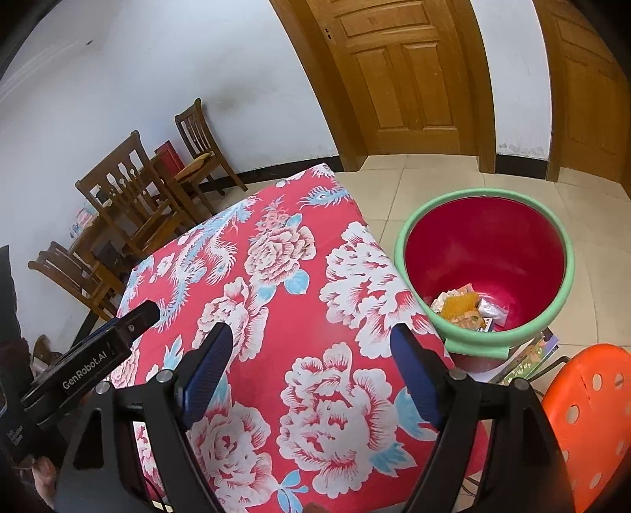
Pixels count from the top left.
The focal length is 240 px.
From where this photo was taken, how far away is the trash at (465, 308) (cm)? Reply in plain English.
In camera coordinates, the trash at (465, 308) has a depth of 36.6cm.
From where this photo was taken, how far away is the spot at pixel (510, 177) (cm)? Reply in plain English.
In camera coordinates, the spot at pixel (510, 177) has a depth of 96.0cm.
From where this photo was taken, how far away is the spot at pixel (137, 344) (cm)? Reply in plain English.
In camera coordinates, the spot at pixel (137, 344) has a depth of 33.0cm.
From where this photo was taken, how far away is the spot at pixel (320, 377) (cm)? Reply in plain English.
In camera coordinates, the spot at pixel (320, 377) has a depth of 20.2cm.
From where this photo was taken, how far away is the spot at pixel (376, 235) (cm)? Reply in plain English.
In camera coordinates, the spot at pixel (376, 235) has a depth of 107.7cm.
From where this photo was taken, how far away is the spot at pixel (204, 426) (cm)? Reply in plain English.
In camera coordinates, the spot at pixel (204, 426) has a depth of 19.9cm.
